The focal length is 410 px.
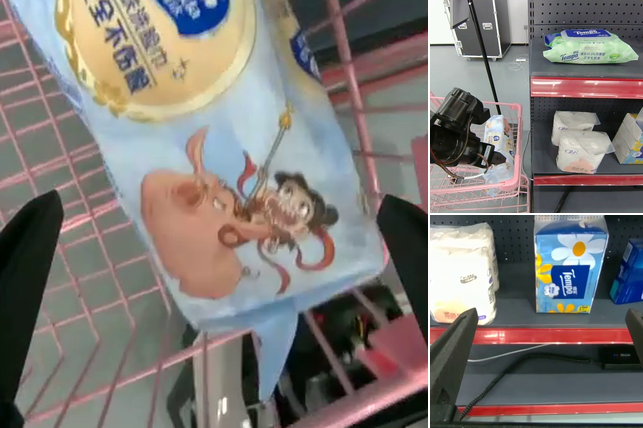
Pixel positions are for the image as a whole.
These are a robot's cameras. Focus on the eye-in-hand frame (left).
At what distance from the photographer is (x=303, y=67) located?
0.154 meters

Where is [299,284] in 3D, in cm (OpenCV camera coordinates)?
(2.8, 2.4, 14.0)

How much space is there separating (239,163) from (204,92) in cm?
2.3

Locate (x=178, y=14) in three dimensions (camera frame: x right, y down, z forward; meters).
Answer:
(-0.010, -0.054, 0.114)

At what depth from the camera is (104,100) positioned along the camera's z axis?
0.409ft

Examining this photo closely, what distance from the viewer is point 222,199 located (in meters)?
0.129

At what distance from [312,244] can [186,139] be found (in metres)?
0.051

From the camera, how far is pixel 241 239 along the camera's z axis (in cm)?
13.2

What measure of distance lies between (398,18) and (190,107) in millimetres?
270

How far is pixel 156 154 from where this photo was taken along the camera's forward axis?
128mm

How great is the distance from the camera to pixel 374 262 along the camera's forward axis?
14.1cm

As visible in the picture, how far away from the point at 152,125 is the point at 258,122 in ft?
0.103

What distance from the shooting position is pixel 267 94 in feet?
0.398

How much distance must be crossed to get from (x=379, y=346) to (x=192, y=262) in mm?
85

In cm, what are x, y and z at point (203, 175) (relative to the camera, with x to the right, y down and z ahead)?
(-0.3, -1.1, 12.7)

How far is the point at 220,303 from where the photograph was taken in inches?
5.59

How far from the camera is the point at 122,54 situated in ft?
0.390

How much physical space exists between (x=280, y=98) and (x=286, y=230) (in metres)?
0.040
